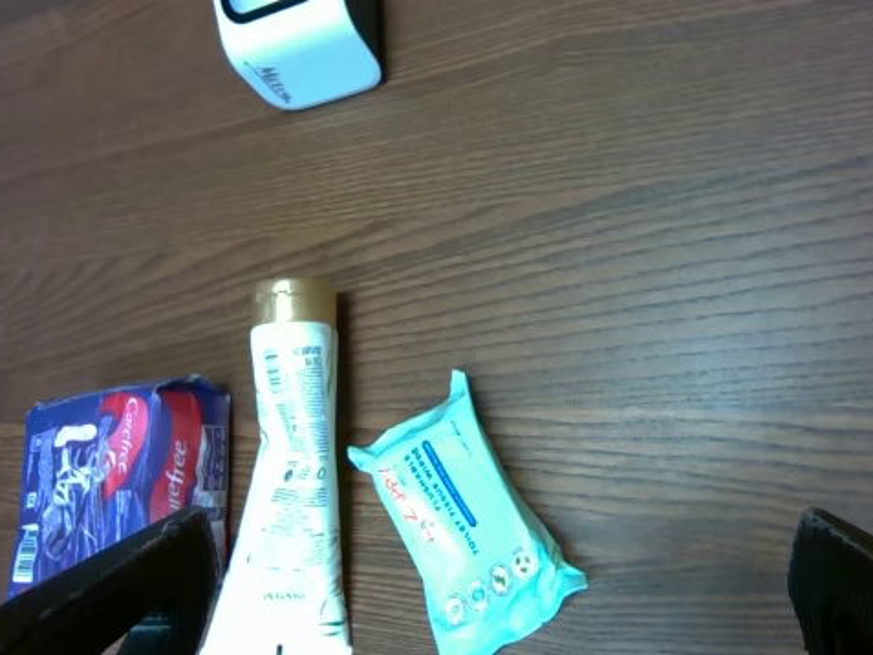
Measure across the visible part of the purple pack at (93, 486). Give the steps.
True span ≈ 12.2 cm
Edge pixels: (21, 498), (227, 464)
Apparent span = sqrt((227 - 21)^2 + (498 - 464)^2) = 209 px
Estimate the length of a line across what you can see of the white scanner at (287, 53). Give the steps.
True span ≈ 9.3 cm
Edge pixels: (227, 53), (377, 53)
Apparent span = 377 - 227 = 150 px
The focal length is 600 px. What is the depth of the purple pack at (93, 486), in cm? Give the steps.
Depth = focal length * true span / apparent span = 600 * 12.2 / 209 = 35.0 cm
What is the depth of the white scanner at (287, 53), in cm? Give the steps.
Depth = focal length * true span / apparent span = 600 * 9.3 / 150 = 37.2 cm
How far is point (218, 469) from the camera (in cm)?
35.9
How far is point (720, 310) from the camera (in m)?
0.296
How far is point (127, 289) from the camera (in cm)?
43.7
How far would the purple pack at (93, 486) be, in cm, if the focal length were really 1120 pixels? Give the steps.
Depth = focal length * true span / apparent span = 1120 * 12.2 / 209 = 65.4 cm
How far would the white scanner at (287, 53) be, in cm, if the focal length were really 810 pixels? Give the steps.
Depth = focal length * true span / apparent span = 810 * 9.3 / 150 = 50.2 cm
